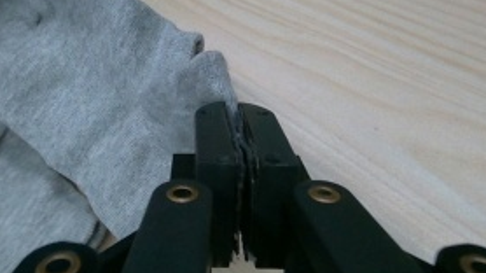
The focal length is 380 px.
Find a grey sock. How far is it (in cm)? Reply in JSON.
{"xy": [84, 70], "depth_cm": 16.3}
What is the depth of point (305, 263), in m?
0.067
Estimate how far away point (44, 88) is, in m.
0.164
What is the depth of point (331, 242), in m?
0.058
